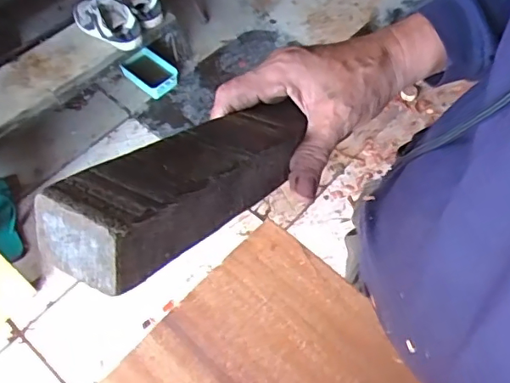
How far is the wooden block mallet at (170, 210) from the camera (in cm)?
31.6
